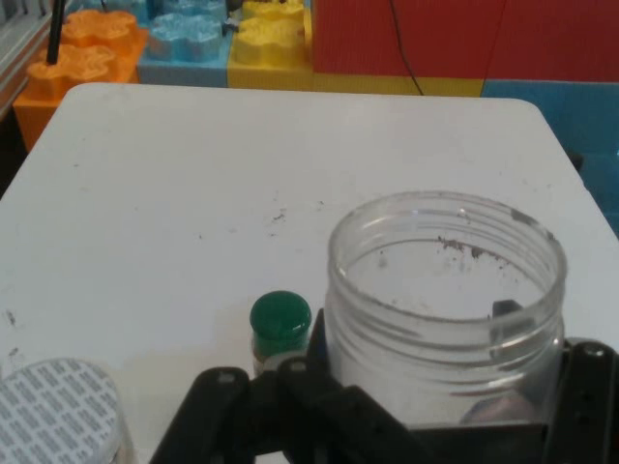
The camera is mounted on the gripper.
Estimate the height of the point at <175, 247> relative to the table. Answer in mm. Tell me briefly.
Its height is 0 millimetres.
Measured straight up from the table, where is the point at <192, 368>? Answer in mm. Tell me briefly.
Its height is 0 millimetres.
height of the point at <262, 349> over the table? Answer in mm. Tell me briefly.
Its height is 83 millimetres.
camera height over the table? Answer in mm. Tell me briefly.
The camera is at 360 millimetres.
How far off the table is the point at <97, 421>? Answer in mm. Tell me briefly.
Its height is 116 millimetres.
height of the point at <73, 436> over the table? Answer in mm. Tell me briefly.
Its height is 116 millimetres.
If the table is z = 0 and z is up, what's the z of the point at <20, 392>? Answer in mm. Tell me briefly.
Its height is 115 millimetres.
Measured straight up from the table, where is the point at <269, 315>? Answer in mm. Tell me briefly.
Its height is 98 millimetres.
